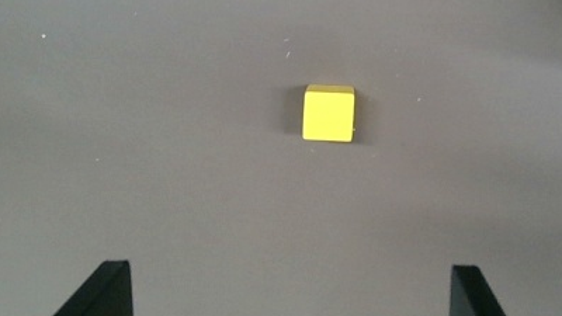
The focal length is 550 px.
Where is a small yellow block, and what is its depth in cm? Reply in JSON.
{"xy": [326, 103], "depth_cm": 54.8}
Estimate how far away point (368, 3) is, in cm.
57.4
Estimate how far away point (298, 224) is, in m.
0.614
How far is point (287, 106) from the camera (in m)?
0.594
